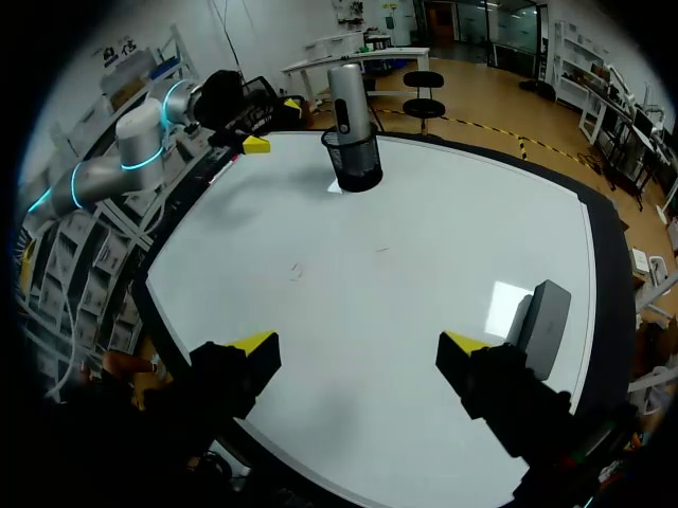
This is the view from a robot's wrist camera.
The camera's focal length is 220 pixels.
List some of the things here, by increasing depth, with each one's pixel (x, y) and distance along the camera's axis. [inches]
white desk: [359, 291]; 10.9 in
silver cylindrical microphone: [351, 112]; 11.0 in
black mesh pen holder: [357, 167]; 13.2 in
black round stool: [422, 109]; 52.1 in

